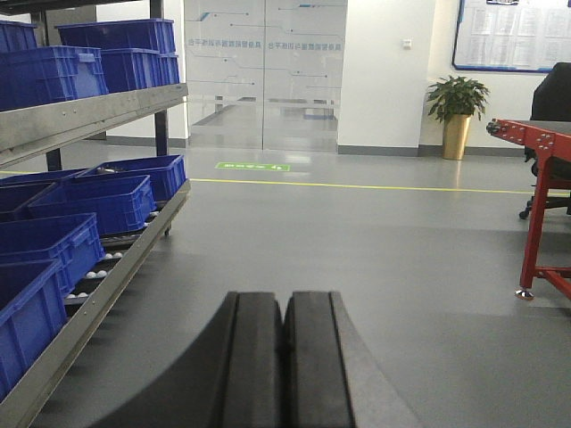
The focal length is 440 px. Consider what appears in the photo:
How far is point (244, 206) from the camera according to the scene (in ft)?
10.51

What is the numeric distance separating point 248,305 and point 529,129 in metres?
2.30

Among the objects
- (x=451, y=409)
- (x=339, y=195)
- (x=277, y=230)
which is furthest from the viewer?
(x=339, y=195)

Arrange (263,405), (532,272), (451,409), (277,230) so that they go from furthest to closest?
(277,230) > (532,272) > (451,409) > (263,405)

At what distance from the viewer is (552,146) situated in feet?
6.12

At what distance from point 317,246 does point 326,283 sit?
0.45m

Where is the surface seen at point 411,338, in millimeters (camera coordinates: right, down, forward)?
(525, 561, 1728)

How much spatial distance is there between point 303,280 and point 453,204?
69.58 inches

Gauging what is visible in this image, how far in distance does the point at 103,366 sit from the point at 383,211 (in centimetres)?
218.8

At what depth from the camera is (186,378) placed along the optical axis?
8.4 centimetres

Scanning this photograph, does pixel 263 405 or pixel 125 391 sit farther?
pixel 125 391

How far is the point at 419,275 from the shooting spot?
2.24 meters

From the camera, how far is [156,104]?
6.015 feet

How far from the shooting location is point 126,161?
7.541 ft

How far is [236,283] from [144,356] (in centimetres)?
61.2

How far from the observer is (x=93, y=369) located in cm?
151.0

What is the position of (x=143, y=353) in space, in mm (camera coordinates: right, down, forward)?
(-483, 573, 1594)

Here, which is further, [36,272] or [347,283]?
[347,283]

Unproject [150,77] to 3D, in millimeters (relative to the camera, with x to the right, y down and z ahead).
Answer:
(-526, -490, 1829)

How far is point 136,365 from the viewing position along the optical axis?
5.036 feet

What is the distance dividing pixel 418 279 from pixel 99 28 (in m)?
1.90

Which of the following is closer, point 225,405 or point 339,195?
point 225,405

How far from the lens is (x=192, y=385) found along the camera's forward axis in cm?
8.2
